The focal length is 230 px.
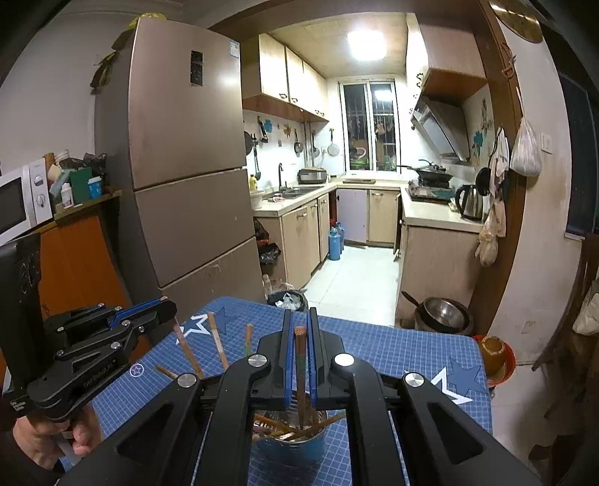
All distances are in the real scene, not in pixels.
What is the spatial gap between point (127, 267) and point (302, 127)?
9.215 feet

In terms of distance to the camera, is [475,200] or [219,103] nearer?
[219,103]

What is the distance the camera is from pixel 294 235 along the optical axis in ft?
5.71

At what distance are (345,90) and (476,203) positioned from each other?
2.53m

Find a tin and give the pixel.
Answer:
(296, 449)

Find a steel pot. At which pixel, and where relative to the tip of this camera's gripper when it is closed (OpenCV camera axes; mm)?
(444, 312), offset (867, 311, 1018)

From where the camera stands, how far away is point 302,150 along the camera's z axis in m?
2.90

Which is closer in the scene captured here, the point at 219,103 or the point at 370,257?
the point at 219,103

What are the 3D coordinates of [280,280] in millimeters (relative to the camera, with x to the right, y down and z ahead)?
(-131, 190, 1702)

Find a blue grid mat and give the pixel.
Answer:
(374, 348)

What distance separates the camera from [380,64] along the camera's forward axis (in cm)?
189.0

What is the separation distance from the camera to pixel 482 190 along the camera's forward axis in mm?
824

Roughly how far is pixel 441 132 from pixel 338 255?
170.0cm

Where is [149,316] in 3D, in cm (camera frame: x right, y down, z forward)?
(-11.3, 4.7, 14.4)

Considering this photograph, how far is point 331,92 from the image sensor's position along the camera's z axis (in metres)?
2.58

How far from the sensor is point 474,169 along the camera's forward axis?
121.8 centimetres

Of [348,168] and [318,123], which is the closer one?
[318,123]

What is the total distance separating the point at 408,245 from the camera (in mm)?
1220

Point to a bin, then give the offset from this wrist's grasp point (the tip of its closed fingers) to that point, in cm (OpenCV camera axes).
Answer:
(288, 299), offset (-6.6, 25.9, 136.6)

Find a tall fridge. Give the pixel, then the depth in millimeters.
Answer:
(180,150), 675 millimeters

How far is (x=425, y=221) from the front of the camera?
113.1 centimetres

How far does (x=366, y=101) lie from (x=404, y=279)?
8.480 feet
